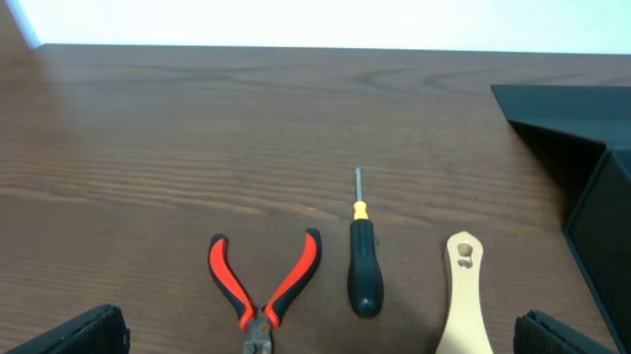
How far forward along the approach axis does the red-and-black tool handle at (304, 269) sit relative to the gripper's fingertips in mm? 158
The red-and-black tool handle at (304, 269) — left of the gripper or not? yes
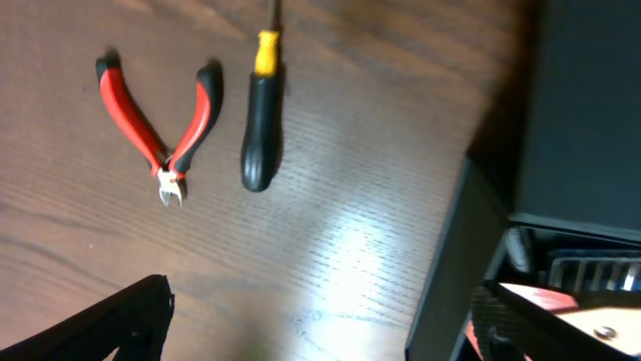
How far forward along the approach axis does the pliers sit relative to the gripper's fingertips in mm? 141
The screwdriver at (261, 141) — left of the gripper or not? yes
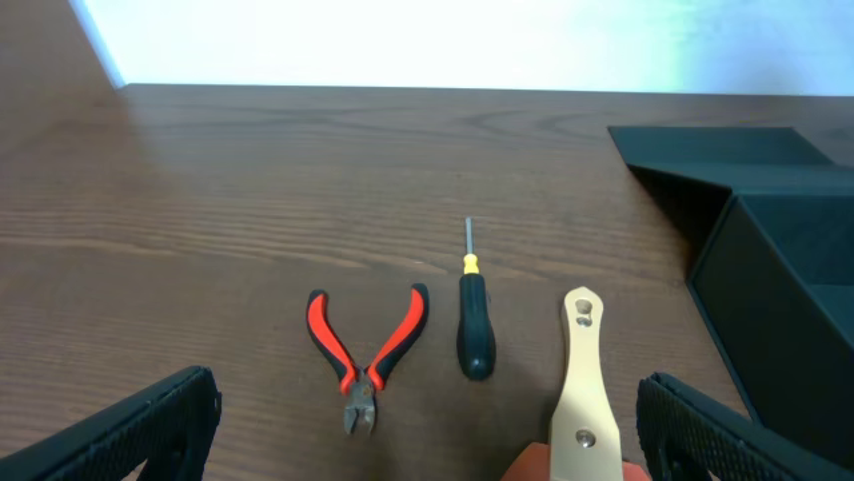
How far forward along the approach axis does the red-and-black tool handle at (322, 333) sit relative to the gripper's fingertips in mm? 153
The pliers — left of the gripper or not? yes
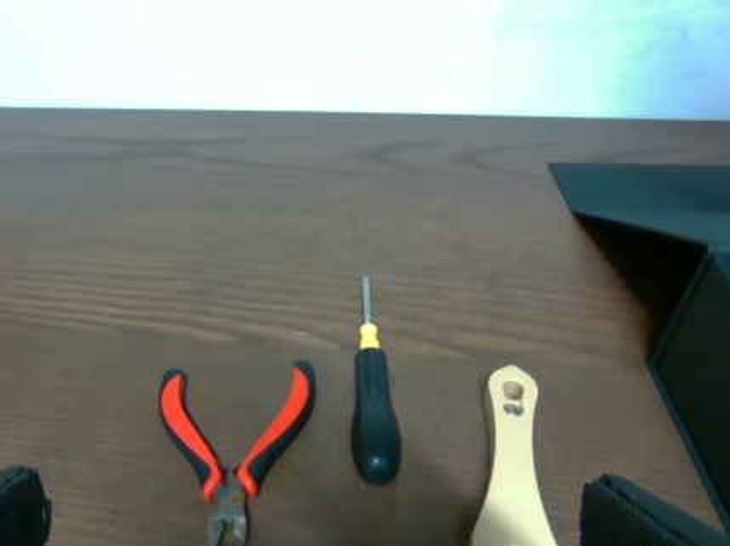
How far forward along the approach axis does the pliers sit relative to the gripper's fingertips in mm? 123
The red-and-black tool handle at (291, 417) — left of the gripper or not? yes
